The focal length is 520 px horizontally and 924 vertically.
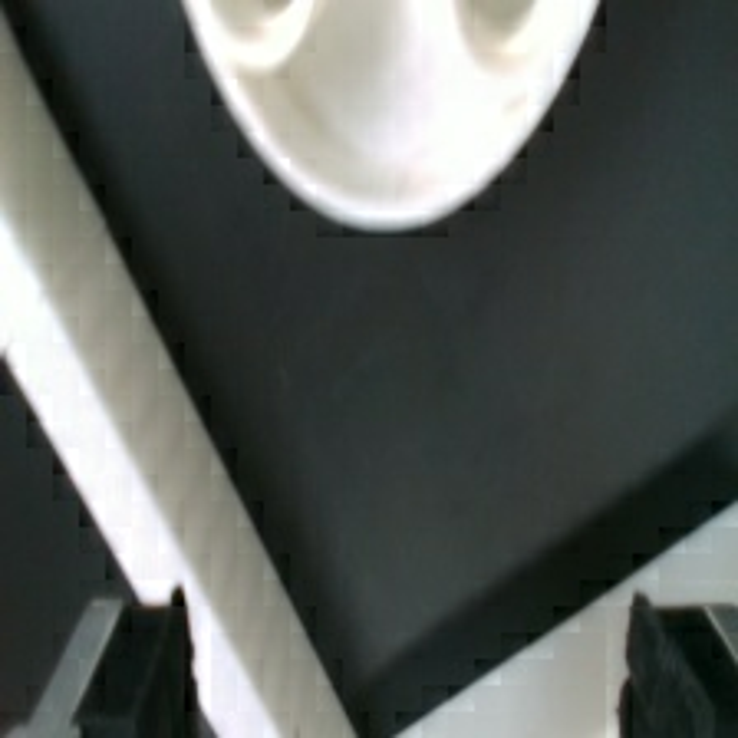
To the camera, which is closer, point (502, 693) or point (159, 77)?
point (159, 77)

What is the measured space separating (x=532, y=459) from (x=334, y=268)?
0.074m

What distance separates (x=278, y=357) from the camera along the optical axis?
17.4cm

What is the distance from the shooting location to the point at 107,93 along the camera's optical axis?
0.158m

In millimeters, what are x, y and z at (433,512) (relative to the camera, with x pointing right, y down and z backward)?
(21, 30, -183)

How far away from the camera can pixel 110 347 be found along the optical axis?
151mm

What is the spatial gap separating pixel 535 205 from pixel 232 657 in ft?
0.405

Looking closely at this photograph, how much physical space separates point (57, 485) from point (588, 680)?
0.640ft

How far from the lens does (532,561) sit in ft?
0.601

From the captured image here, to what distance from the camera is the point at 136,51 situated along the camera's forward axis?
15.4 centimetres

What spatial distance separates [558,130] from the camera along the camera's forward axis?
5.72 inches

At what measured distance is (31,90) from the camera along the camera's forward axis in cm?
14.9

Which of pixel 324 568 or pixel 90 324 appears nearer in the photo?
pixel 90 324

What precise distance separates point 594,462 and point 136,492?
0.474 feet

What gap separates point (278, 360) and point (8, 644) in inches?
6.10

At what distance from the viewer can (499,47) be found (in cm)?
14.1

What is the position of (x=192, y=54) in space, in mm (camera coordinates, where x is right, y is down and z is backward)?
(-53, -51, -152)

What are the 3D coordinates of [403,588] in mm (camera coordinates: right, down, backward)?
(11, 47, -193)

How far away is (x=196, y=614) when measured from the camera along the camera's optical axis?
6.57 inches

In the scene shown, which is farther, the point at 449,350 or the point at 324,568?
the point at 324,568
